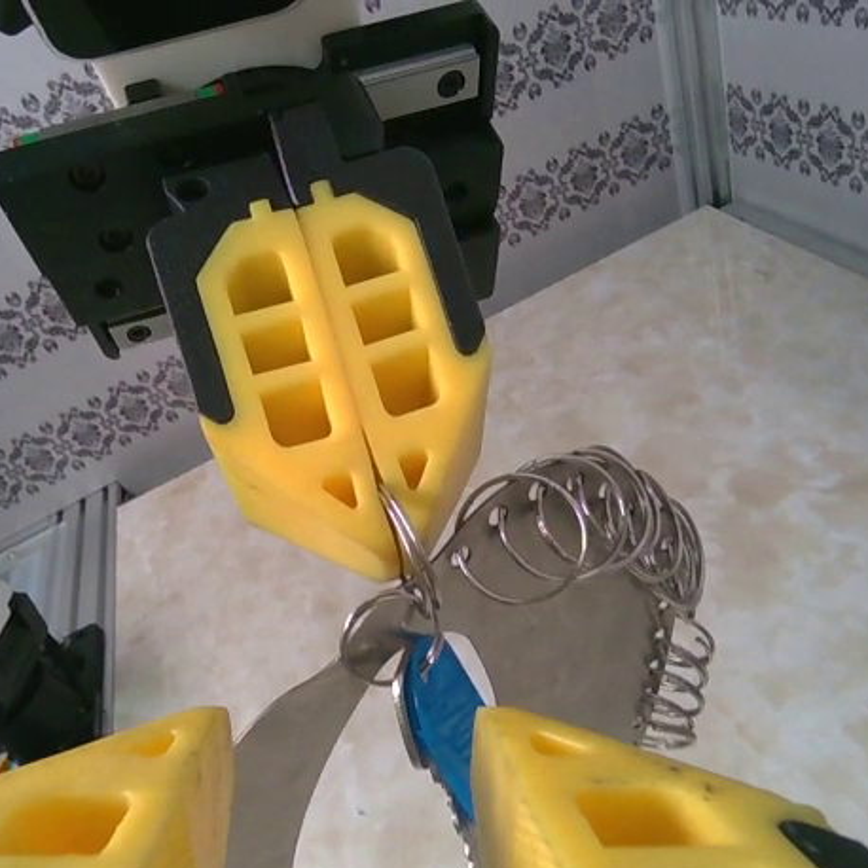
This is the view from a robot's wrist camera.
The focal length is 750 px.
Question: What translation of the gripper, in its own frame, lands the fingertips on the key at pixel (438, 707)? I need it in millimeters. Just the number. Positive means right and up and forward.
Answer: [+15, -24, +31]

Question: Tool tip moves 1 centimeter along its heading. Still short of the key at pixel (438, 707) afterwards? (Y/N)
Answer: Y.

